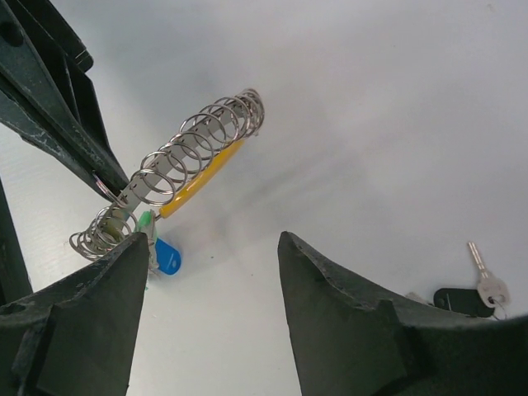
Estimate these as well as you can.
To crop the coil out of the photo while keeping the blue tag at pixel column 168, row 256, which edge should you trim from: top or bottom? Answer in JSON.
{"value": "top"}

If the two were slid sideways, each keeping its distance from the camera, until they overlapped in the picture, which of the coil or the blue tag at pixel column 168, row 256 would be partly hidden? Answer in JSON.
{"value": "the blue tag"}

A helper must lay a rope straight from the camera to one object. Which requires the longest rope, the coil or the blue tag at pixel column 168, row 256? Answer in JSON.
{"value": "the blue tag"}

